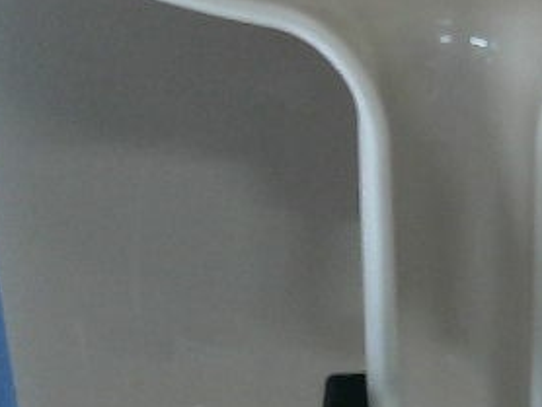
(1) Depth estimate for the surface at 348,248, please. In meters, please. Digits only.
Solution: 0.220
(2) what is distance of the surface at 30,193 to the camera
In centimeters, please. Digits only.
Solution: 22.3
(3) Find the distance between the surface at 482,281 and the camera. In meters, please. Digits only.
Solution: 0.152
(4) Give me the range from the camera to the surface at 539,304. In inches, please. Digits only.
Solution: 5.5
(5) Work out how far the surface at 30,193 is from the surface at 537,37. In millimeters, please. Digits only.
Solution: 129
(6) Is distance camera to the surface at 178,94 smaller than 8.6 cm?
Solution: No
